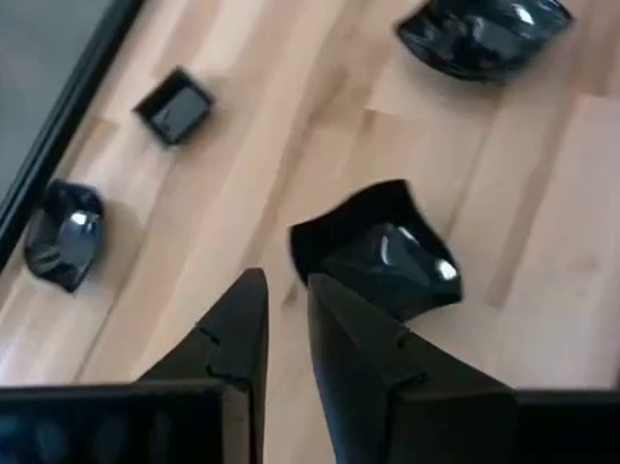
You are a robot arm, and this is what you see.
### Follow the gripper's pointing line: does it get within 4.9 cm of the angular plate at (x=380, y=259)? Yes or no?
no

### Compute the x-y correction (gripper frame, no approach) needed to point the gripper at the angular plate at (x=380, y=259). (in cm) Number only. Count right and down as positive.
[7.9, 8.3]

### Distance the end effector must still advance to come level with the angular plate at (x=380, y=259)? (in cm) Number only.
18.9

